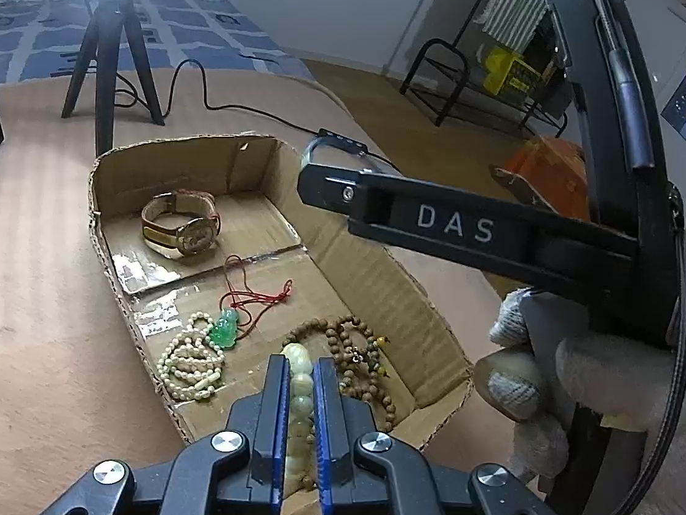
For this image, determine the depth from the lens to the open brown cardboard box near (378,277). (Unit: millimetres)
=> 271 mm
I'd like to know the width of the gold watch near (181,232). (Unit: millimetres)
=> 58 mm
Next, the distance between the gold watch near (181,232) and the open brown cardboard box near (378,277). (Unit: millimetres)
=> 143 mm
